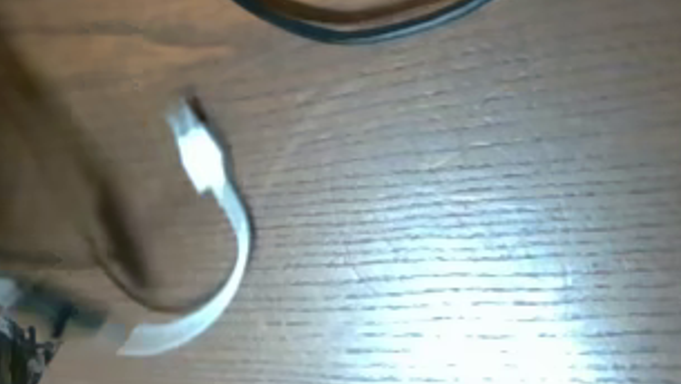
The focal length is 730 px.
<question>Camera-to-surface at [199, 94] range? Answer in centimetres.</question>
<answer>24.7 cm</answer>
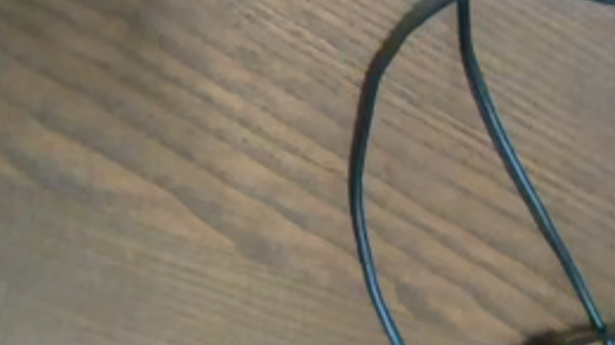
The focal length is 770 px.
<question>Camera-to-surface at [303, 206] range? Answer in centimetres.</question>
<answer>32.2 cm</answer>
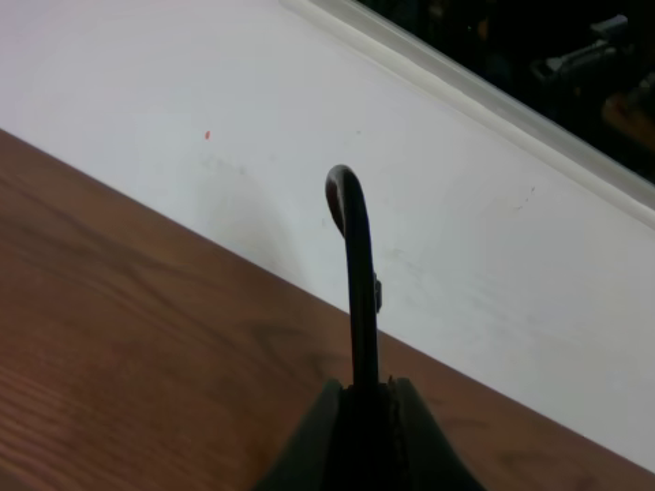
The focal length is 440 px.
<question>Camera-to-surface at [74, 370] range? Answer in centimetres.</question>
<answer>49.2 cm</answer>
